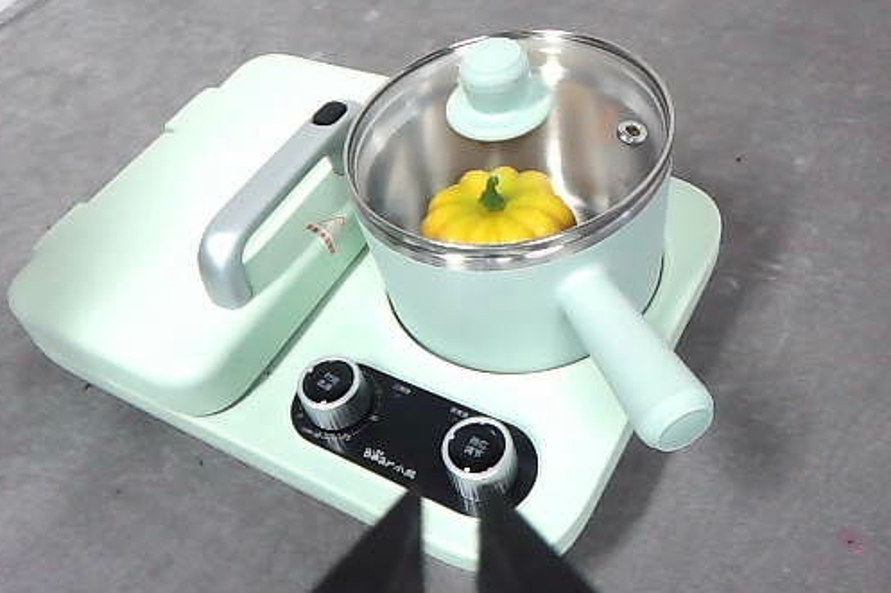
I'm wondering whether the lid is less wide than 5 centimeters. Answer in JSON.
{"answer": false}
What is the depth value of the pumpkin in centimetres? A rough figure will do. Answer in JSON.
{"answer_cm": 39}
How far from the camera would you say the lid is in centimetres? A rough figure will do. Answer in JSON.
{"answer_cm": 35}
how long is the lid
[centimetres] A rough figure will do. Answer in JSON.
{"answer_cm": 15}
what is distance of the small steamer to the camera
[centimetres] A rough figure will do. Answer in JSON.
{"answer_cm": 37}
